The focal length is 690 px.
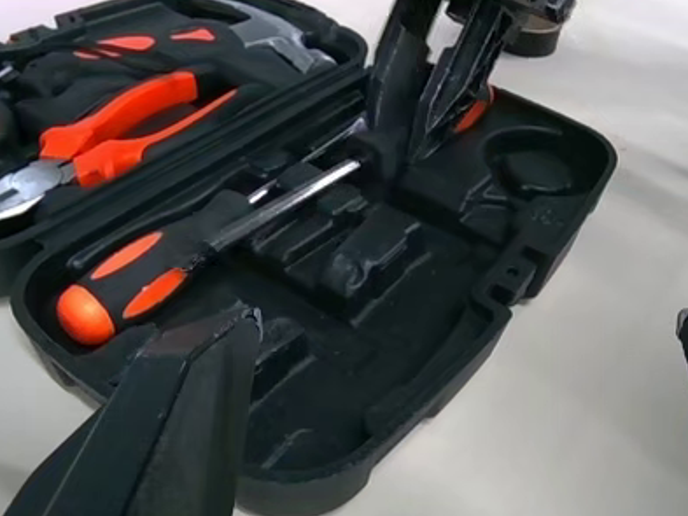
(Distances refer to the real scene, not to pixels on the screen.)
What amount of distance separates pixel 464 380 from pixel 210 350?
150 millimetres

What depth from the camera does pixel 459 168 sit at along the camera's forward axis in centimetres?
29.9

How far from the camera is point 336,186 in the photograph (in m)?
0.29

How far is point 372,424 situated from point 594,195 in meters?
0.15

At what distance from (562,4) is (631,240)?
105 millimetres

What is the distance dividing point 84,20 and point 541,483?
321mm

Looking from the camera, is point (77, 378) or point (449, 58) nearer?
point (77, 378)

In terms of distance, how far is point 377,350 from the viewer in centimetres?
23.5

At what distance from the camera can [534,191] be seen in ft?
0.99

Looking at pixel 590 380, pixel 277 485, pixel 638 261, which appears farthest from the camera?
pixel 638 261

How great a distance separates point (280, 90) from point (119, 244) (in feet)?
0.37

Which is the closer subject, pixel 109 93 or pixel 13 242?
pixel 13 242

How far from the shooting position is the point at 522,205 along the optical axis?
0.956ft

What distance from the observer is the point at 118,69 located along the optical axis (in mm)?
335

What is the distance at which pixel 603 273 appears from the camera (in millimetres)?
278

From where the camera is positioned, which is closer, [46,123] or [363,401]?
[363,401]

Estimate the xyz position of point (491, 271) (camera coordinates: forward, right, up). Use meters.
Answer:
(0.245, 0.053, -0.005)

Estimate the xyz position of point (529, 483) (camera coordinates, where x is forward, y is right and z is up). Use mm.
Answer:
(204, 57, -70)

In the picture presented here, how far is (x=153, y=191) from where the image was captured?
26.9 centimetres

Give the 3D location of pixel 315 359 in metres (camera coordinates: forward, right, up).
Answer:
(0.233, -0.009, -0.035)

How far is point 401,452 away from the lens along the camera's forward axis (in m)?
0.21

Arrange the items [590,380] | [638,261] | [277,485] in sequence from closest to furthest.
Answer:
[277,485] < [590,380] < [638,261]

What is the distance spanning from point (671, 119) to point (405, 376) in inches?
10.30
